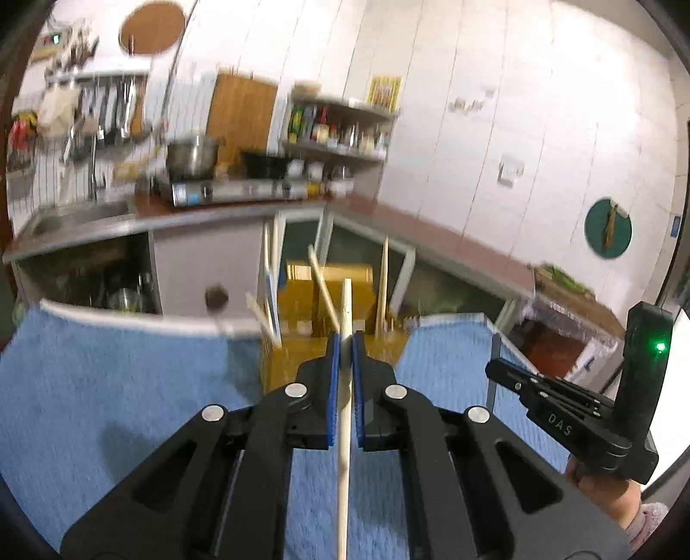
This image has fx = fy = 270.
Camera-wise, point (x=174, y=147) or point (x=417, y=208), which is closer?
Answer:
Point (x=174, y=147)
I wonder if point (x=268, y=356) is further away from the camera than point (x=411, y=306).
Answer:
No
Quick one: depth of point (x=293, y=496) in cm? A rough figure will do.
Answer:
Around 20 cm
Could you tell me how far apart point (x=268, y=356) and point (x=417, y=208) really are in cm? A rough figure will do.
Answer:
Around 162 cm
Is distance camera to point (x=362, y=255) smaller than 80 cm?
Answer:
No
Less than 70 cm from the camera: is that where point (x=339, y=302) is?
Answer:
Yes
